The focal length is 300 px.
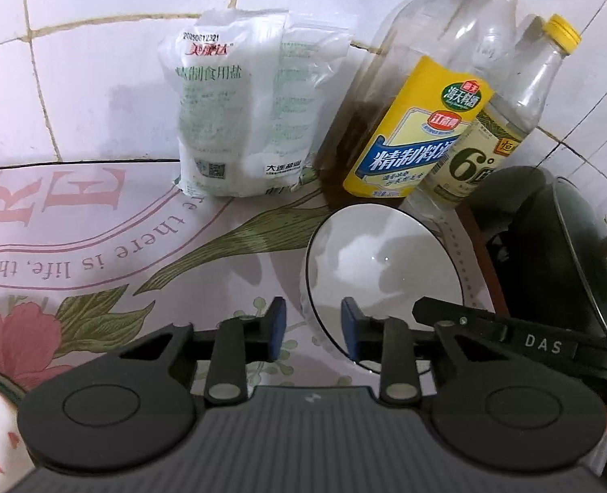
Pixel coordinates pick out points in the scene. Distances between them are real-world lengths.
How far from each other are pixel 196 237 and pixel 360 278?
0.403ft

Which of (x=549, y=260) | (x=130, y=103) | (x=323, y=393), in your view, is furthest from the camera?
(x=549, y=260)

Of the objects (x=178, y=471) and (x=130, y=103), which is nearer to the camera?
(x=178, y=471)

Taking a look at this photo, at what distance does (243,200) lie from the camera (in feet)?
0.79

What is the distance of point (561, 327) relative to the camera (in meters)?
0.23

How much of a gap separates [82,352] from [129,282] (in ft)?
0.20

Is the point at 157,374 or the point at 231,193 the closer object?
the point at 157,374

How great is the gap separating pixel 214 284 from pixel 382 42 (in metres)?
0.21

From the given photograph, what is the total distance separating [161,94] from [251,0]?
96 millimetres

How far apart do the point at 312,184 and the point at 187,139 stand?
4.93 inches

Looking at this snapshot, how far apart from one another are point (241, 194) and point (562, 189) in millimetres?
372

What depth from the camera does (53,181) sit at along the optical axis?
7.59 inches

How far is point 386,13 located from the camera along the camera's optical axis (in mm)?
156

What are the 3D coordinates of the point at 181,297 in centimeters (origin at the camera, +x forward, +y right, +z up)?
(19.1, -8.2, -3.5)

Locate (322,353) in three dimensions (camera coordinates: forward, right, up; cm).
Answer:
(20.4, 1.3, -7.5)

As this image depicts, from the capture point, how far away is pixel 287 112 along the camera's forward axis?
187 millimetres

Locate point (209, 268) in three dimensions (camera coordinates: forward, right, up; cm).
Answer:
(20.7, -6.6, -1.6)

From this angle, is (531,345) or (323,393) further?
(531,345)

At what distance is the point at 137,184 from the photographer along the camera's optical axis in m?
0.22

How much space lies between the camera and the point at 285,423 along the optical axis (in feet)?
0.17

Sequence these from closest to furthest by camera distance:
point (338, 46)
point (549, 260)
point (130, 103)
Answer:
point (338, 46), point (130, 103), point (549, 260)

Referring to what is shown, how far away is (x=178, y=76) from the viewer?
144mm

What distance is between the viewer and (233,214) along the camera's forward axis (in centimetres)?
23.3
